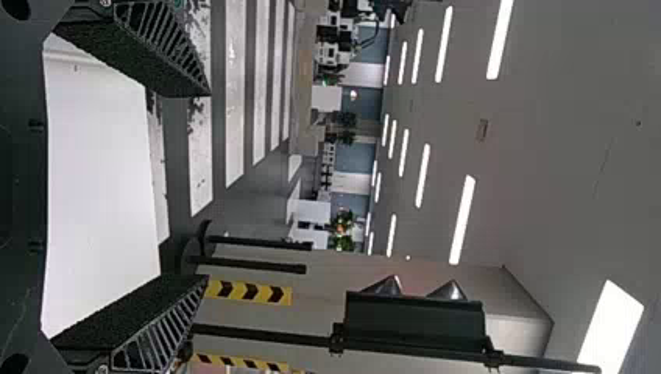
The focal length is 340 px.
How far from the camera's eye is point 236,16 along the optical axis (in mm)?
3011

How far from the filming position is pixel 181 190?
2328 millimetres

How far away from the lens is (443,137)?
215.37 inches

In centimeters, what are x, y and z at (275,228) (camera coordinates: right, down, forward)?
(-98.9, 76.4, 602.7)

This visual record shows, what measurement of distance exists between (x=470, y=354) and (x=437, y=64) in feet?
18.699

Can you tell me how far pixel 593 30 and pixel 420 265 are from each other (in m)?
2.197

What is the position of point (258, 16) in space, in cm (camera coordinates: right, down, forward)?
(-79.7, -185.8, 368.7)

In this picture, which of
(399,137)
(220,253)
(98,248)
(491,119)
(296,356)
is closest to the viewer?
(98,248)

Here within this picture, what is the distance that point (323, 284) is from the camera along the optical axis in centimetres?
266.8

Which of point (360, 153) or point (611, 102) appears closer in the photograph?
point (611, 102)

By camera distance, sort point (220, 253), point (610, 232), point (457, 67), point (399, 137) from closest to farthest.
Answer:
point (610, 232)
point (220, 253)
point (457, 67)
point (399, 137)

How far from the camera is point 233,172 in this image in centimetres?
336.8

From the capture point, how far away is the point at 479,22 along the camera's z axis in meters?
4.400

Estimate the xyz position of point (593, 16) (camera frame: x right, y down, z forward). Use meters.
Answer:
(1.801, -1.163, 2.299)

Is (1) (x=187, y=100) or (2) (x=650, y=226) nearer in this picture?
(2) (x=650, y=226)

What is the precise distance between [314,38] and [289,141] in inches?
94.23

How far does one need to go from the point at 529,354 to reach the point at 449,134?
11.174 feet

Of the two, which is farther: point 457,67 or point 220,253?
point 457,67

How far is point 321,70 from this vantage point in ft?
31.841

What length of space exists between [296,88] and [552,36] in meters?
4.713

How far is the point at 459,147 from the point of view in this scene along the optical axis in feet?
15.454

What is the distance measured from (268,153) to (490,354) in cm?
393.3

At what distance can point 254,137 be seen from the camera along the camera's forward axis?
4.077 m
